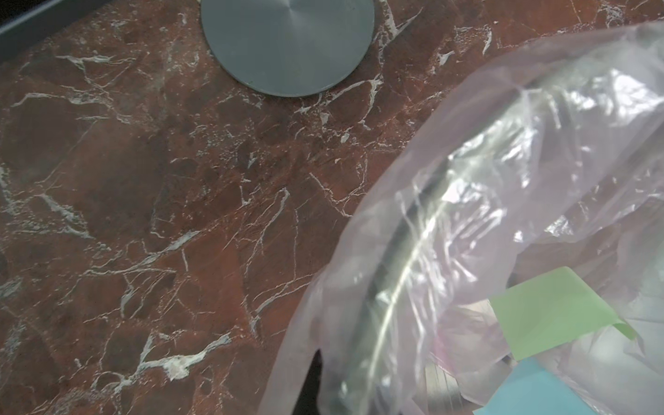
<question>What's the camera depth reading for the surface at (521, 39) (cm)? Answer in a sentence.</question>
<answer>The z-distance from the camera to the surface at (521, 39) is 37.3 centimeters.</answer>
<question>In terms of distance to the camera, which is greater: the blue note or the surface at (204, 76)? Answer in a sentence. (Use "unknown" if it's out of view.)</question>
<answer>From the camera's viewpoint, the farther of the blue note and the surface at (204, 76) is the surface at (204, 76).</answer>
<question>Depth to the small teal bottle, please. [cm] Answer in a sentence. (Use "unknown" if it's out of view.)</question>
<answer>unknown</answer>
